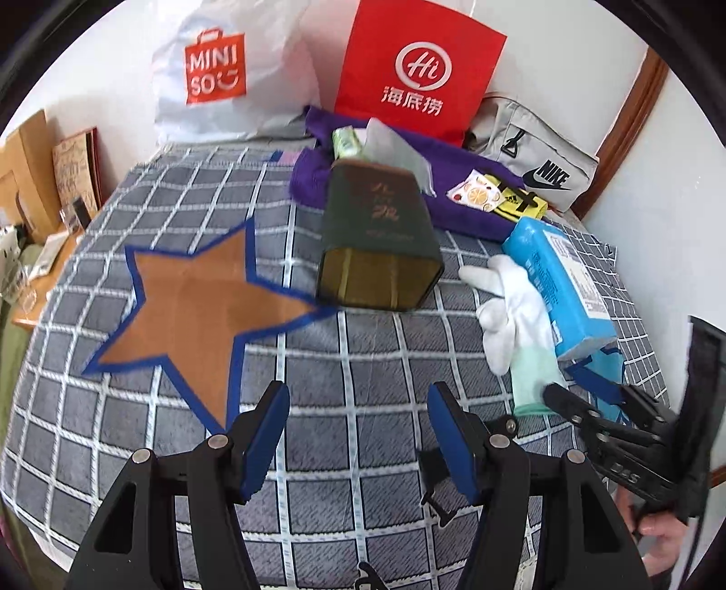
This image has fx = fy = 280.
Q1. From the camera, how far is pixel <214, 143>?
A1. 29.9 cm.

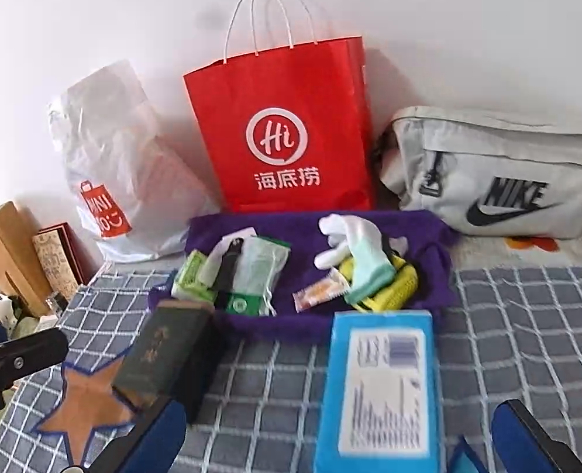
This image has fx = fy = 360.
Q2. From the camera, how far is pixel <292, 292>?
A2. 44.2 cm.

